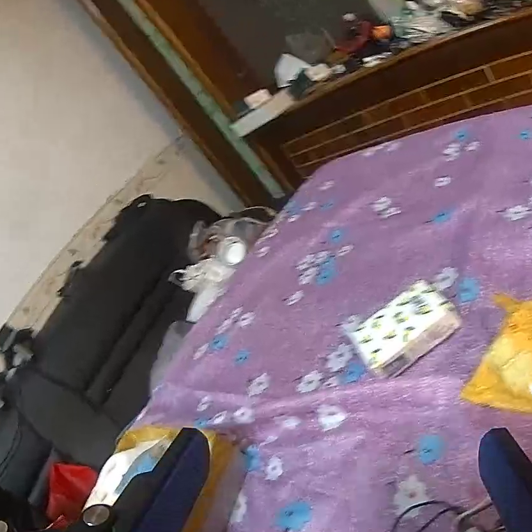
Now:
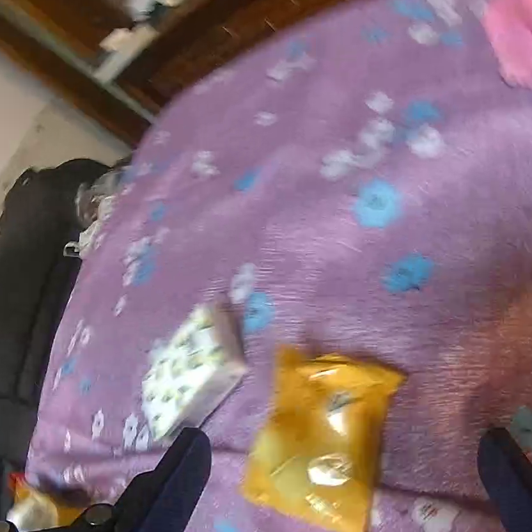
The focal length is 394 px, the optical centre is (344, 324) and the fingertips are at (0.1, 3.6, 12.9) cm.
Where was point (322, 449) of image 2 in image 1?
out of view
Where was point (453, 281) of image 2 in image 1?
out of view
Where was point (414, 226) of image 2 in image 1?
out of view
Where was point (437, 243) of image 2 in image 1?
out of view
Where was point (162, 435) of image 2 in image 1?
[377, 366]
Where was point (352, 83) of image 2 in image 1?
[515, 164]
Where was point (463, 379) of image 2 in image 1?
out of view
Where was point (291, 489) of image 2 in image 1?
[518, 376]
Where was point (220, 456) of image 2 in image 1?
[437, 379]
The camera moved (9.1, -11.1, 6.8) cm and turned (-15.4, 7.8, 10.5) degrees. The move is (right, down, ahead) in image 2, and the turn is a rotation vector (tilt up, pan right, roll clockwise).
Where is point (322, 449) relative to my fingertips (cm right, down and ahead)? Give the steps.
Same point in image 1: out of view, so can't triangulate
Estimated depth ~ 14.5 cm
Right of the camera ~ -0.8 cm
Down from the camera ~ 4.8 cm
Offset = (right, down, depth) - fingertips = (-0.8, 4.8, 14.5) - (0.1, 3.6, 12.9) = (-0.9, 1.2, 1.6) cm
Would the fingertips close on that exact spot? maybe
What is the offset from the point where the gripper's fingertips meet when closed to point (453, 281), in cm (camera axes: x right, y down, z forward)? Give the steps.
Same point in image 1: out of view, so can't triangulate
Estimated depth ~ 16.9 cm
Right of the camera = (x - centre x) * depth / focal length = (453 - 344) * 16.9 / 394 = 4.7 cm
Down from the camera = (y - centre y) * depth / focal length = (281 - 324) * 16.9 / 394 = -1.8 cm
Offset = (right, down, depth) - fingertips = (4.7, -1.8, 16.9) - (0.1, 3.6, 12.9) = (4.6, -5.4, 4.0) cm
Would the fingertips close on that exact spot? no
